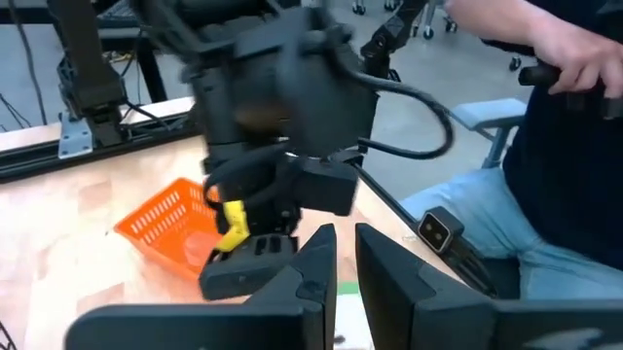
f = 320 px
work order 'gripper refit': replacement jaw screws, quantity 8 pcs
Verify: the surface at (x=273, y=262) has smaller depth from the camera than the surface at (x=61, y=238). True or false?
True.
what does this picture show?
it shows a black robot arm with something yellow at its gripper, over a wooden table with an orange basket, while a person in jeans sits alongside.
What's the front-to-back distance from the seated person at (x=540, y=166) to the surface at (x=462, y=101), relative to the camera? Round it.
Approximately 79 inches.
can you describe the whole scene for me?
a black robot arm is held over a light wooden table, with something yellow at its gripper and an orange plastic basket nearby. a person in light blue jeans and a dark top sits on the right, next to the table. the dark jaws of another gripper poke in at the bottom of the view.
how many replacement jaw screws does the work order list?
the work order lists 8 pcs.
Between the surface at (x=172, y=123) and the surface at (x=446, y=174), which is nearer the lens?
The surface at (x=172, y=123).
